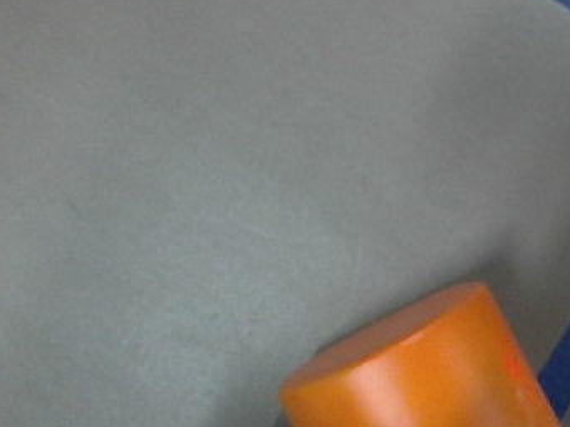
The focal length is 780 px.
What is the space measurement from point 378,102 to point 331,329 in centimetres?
5.2

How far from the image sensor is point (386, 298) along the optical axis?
0.172 meters

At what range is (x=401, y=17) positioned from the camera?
0.568 ft

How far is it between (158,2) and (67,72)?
25 millimetres

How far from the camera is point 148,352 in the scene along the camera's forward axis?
17.9cm

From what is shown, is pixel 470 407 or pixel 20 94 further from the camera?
pixel 20 94

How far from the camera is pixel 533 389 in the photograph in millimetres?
138

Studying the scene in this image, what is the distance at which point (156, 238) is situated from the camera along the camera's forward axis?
0.587 ft

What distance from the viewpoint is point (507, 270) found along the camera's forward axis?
169 mm

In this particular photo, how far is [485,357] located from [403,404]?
1.7 centimetres

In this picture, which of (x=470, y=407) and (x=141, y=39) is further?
(x=141, y=39)

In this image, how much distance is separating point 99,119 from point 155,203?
0.86 inches

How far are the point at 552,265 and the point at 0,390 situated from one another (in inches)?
5.01

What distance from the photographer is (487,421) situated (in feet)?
0.421

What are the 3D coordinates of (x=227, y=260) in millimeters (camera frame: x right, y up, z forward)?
(-13, -11, 177)

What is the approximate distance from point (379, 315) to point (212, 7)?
3.04 inches

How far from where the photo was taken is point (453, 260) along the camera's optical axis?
171 mm

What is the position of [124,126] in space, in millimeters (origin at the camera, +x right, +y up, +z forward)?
(-35, 19, 180)

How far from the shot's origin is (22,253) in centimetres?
18.2

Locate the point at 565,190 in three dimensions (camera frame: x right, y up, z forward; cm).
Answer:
(6.2, 0.6, 16.8)
